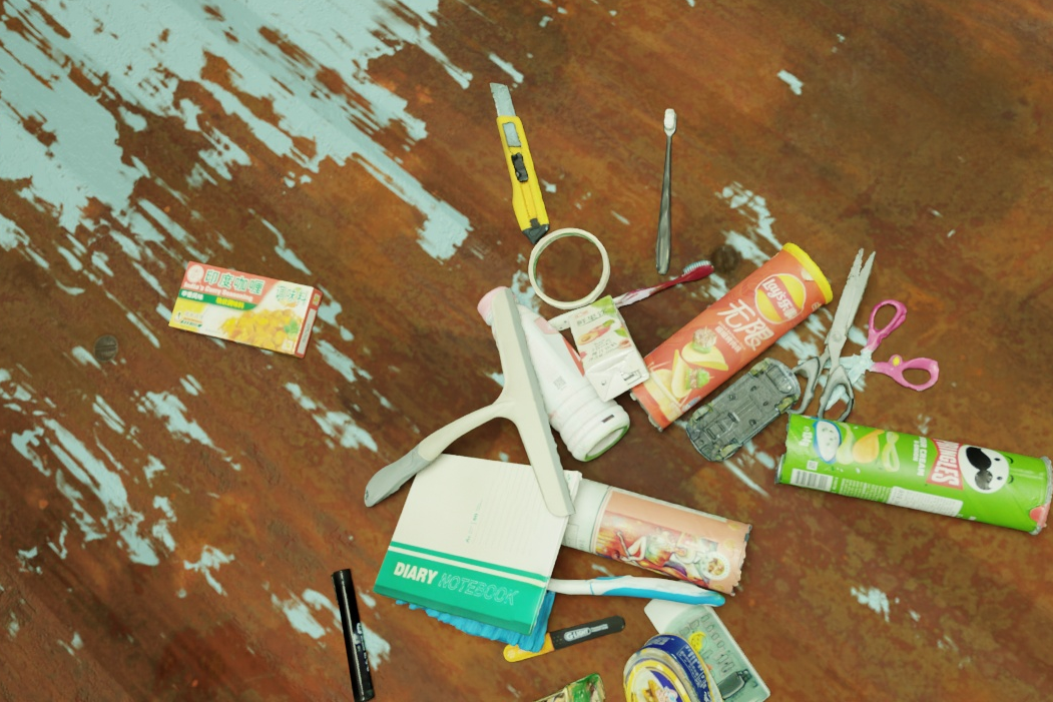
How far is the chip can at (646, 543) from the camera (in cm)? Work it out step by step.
Edges: (571, 516), (744, 564)
Actual span parallel to the image plane ≈ 17.1 cm
Apparent span = √((744 - 571)² + (564 - 516)²) = 180 px
Focal length ≈ 920 px
Depth = focal length · actual span / apparent span = 920 · 17.1 / 180 = 87.4 cm
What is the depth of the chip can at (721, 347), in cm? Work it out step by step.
Edges: (638, 402), (816, 264)
Actual span parallel to the image plane ≈ 22.1 cm
Apparent span = √((816 - 638)² + (402 - 264)²) = 225 px
Depth = focal length · actual span / apparent span = 920 · 22.1 / 225 = 90.4 cm
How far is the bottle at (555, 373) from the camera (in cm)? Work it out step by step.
Edges: (488, 291), (608, 450)
Actual span parallel to the image plane ≈ 20.0 cm
Apparent span = √((608 - 488)² + (450 - 291)²) = 199 px
Depth = focal length · actual span / apparent span = 920 · 20.0 / 199 = 92.5 cm
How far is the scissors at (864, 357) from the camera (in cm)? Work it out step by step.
Edges: (795, 410), (939, 374)
Actual span parallel to the image plane ≈ 14.6 cm
Apparent span = √((939 - 795)² + (410 - 374)²) = 148 px
Depth = focal length · actual span / apparent span = 920 · 14.6 / 148 = 90.8 cm
